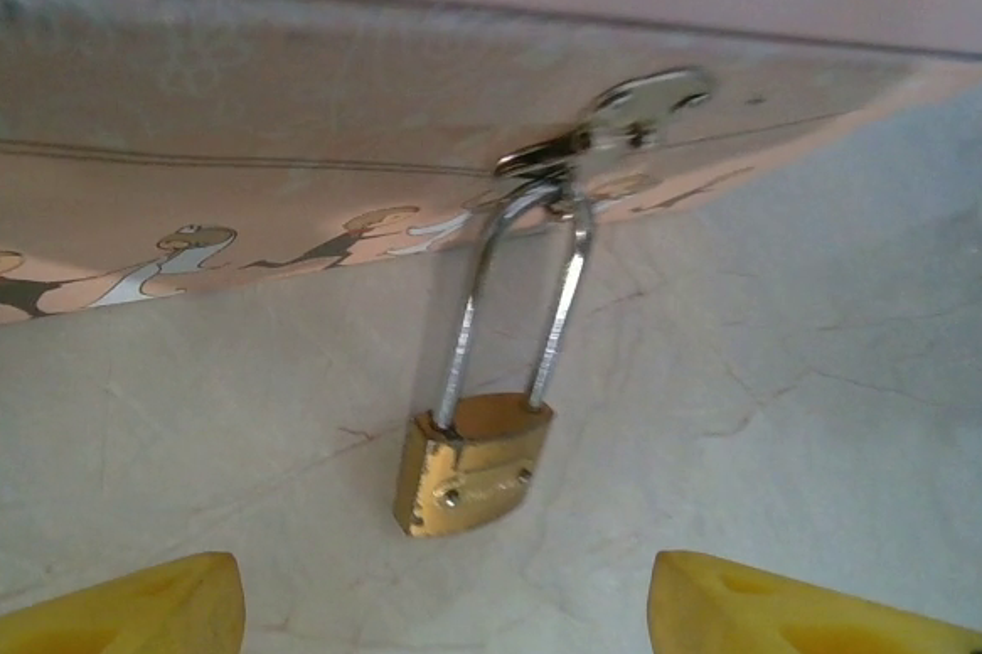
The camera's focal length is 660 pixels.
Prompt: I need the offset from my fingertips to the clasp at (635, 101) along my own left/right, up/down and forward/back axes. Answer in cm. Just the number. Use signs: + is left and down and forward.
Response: [-2.5, -6.2, 2.3]

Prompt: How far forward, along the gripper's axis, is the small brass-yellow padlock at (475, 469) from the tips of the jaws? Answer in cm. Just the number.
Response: 3.4

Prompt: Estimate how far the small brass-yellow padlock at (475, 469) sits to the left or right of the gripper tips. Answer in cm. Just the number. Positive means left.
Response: -0.6

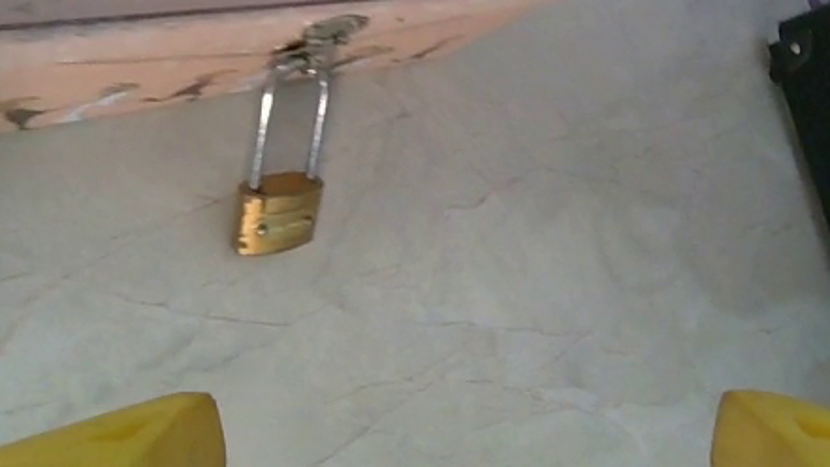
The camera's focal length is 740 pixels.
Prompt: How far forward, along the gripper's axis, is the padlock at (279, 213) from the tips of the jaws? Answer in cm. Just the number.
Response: 15.1

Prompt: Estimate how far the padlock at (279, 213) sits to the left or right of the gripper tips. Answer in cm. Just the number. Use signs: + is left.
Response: 6.3

